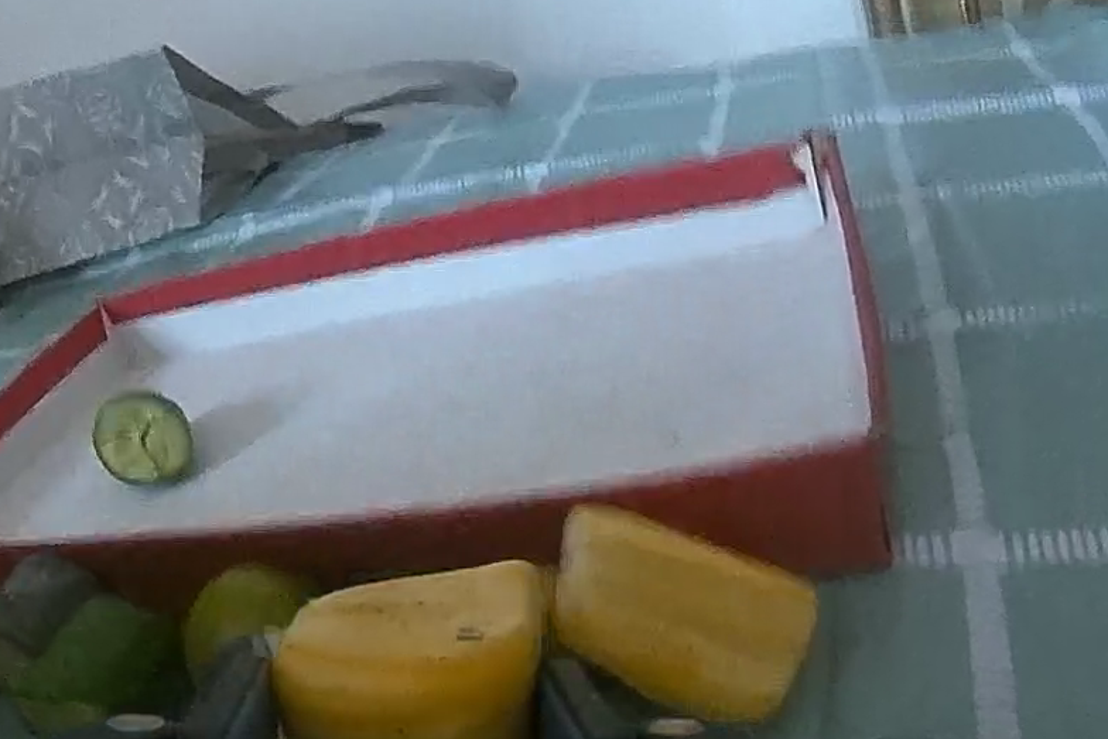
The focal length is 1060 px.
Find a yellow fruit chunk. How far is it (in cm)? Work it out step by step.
Location: (704, 626)
Opposite edges: (646, 695), (703, 543)
Apparent span = sqrt((703 - 646)**2 + (695 - 543)**2) = 162 px
True span ~ 2.9 cm
Depth = focal length * true span / apparent span = 1060 * 2.9 / 162 = 19.0 cm
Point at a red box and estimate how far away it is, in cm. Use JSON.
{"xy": [406, 397], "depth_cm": 35.3}
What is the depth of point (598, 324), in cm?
35.4
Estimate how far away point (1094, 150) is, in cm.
35.1
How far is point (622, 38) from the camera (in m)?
0.791
